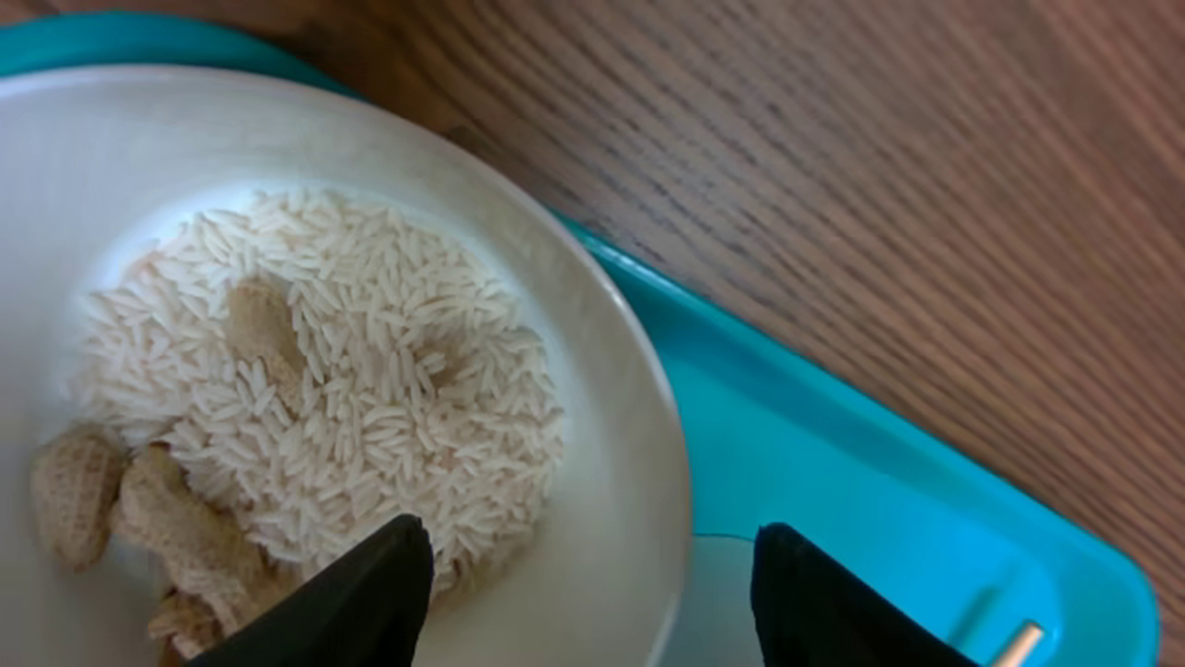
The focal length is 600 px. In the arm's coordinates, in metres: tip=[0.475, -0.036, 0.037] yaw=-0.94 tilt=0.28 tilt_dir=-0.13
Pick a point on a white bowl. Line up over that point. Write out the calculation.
White bowl: pixel (137, 145)
Going straight down, the gripper lands at: (560, 460)
Gap right in the image ≈ -0.068 m
Gap up in the image ≈ 0.061 m
Image right, in the arm's axes = (cos(yaw), sin(yaw)) = (cos(-0.94), sin(-0.94)) = (0.590, -0.808)
Image up, in the arm's axes = (-sin(yaw), cos(yaw)) = (0.808, 0.590)
Move = gap right × image right + gap up × image up = -0.068 × (0.590, -0.808) + 0.061 × (0.808, 0.590) = (0.009, 0.091) m
Goal = tip + move = (0.475, -0.036) + (0.009, 0.091) = (0.484, 0.055) m
Distance to move = √(0.009² + 0.091²) = 0.091 m
Lined up before moving (within 0.02 m)? 0.091 ≥ 0.02, so no
